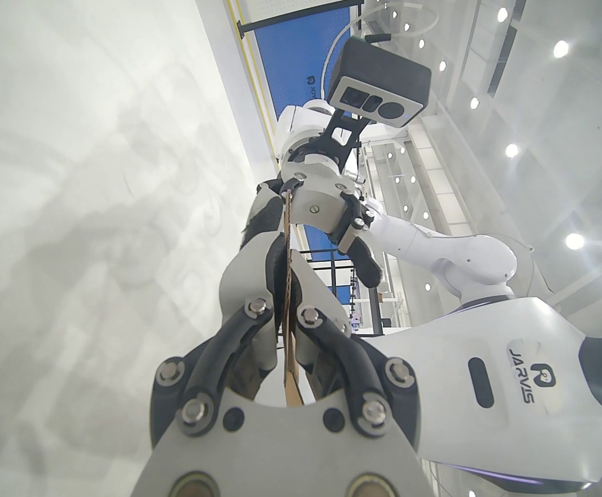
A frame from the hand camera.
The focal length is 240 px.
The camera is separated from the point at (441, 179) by 507 cm.
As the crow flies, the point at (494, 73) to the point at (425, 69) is 550 cm.
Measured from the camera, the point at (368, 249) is 18 cm away.
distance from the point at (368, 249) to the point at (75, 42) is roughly 28 cm
